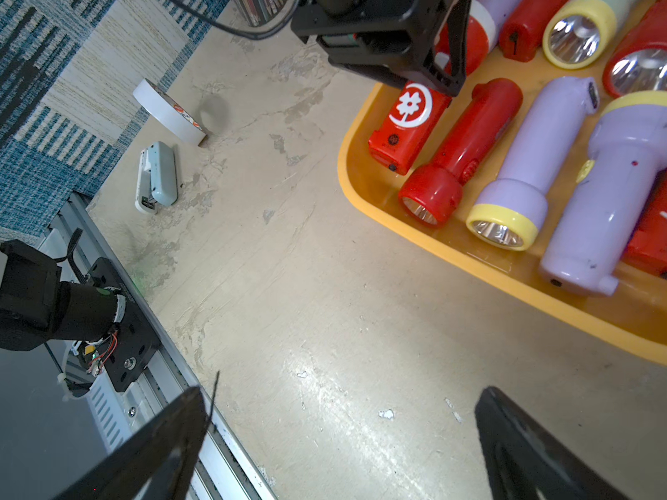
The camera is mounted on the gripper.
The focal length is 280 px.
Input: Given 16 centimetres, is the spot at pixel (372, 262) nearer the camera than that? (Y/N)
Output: N
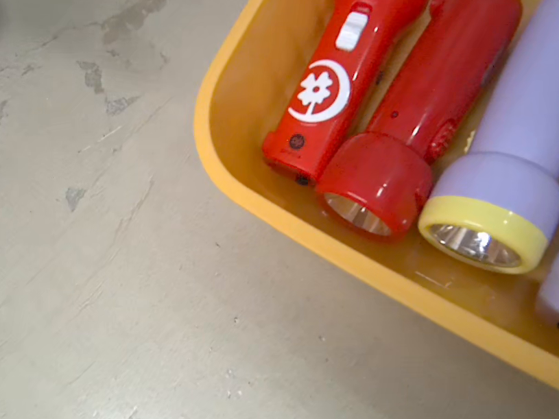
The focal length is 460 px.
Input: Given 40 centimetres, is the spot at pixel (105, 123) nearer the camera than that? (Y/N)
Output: Y
